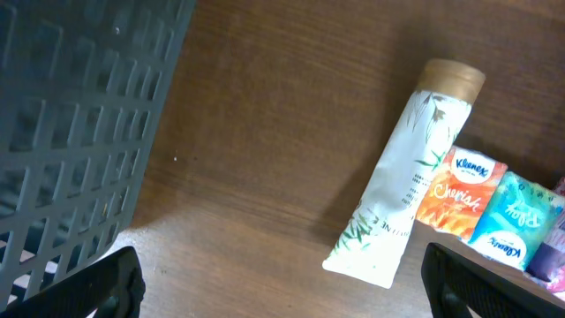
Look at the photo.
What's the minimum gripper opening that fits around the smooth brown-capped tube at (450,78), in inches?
1.1

